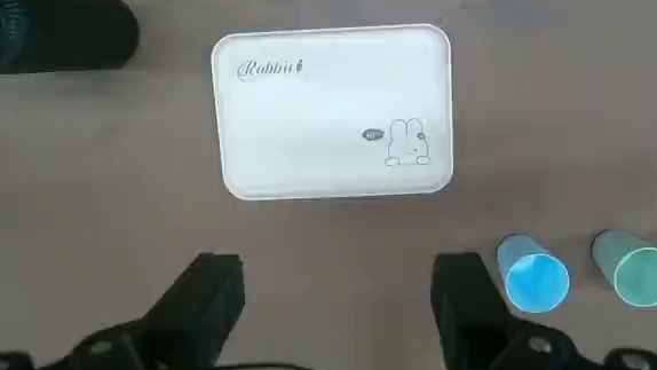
breadth of the white tray = 31 cm
depth of the white tray = 59 cm
lens-to-green cup at (638, 269) distance = 56 cm
